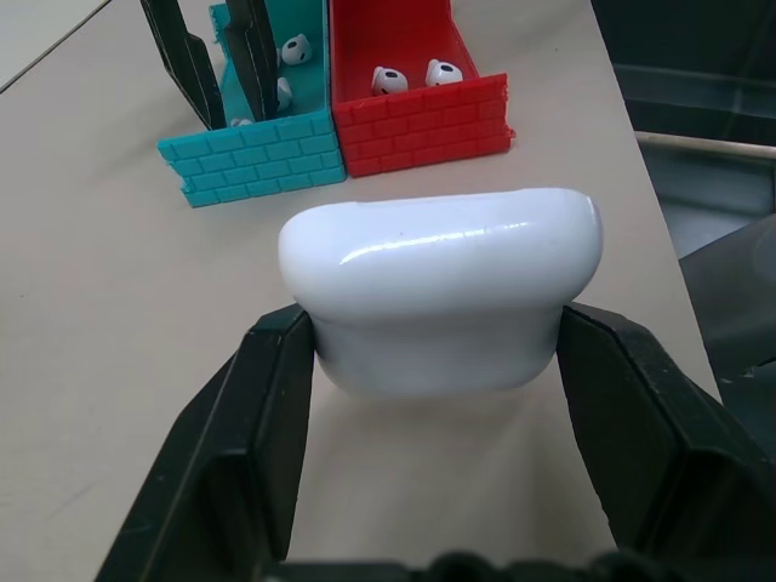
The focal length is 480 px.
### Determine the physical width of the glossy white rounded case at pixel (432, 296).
That'd be about 4.8 cm.

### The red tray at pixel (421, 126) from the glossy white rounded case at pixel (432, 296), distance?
About 13.1 cm apart.

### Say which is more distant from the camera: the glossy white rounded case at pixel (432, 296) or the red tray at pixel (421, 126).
The red tray is the farther one.

